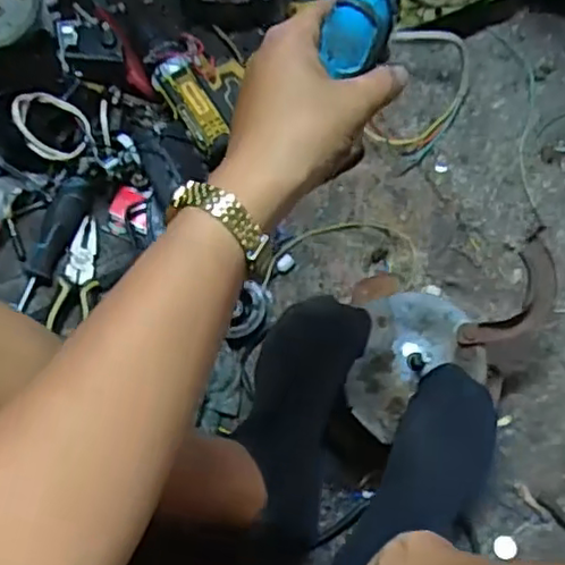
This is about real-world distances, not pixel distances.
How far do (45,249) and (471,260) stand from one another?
445 millimetres

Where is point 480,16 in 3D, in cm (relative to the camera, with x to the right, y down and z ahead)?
(22.9, -30.8, 86.7)

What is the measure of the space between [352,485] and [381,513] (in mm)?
108

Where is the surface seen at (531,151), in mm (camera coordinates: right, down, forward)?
(274, -144, 818)

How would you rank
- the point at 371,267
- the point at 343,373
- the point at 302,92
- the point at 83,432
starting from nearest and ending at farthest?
the point at 83,432 → the point at 302,92 → the point at 343,373 → the point at 371,267

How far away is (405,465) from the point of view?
593 millimetres

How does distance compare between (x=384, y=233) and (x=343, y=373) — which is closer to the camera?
(x=343, y=373)

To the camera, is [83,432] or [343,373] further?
[343,373]

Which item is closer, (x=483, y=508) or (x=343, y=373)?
(x=343, y=373)

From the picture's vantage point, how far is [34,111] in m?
0.755

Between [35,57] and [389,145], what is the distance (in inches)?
15.57

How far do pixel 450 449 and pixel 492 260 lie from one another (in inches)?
10.28

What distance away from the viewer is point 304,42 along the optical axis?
37.1 cm

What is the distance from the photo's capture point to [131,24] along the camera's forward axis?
31.93 inches

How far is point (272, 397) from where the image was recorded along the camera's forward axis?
60.2 cm

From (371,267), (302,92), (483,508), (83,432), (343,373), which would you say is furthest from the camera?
(371,267)

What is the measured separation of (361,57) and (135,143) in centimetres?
40.8

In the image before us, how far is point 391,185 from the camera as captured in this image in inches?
31.74

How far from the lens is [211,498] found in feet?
1.682

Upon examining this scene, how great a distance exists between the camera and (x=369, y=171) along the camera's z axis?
31.88 inches

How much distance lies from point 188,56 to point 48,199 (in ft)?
0.688

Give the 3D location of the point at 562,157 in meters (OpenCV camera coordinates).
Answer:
(0.308, -0.138, 0.818)

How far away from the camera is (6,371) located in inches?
13.16
